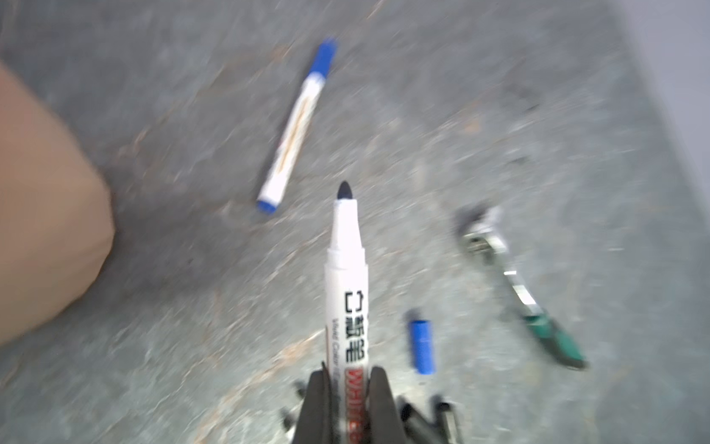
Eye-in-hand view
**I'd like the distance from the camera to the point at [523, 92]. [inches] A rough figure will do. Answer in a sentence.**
The estimated depth of the point at [523, 92] from the camera is 12 in.

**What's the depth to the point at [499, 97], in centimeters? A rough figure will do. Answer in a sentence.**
The point at [499, 97] has a depth from the camera of 30 cm.

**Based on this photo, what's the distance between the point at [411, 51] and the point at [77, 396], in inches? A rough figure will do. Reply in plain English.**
Straight-line distance, the point at [411, 51] to the point at [77, 396]: 13 in.

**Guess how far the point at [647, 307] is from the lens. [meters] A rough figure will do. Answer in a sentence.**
Looking through the camera, the point at [647, 307] is about 0.32 m away.

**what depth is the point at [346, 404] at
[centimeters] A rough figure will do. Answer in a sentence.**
Along the camera's viewing axis, the point at [346, 404] is 8 cm out.

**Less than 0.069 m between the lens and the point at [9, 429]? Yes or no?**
no

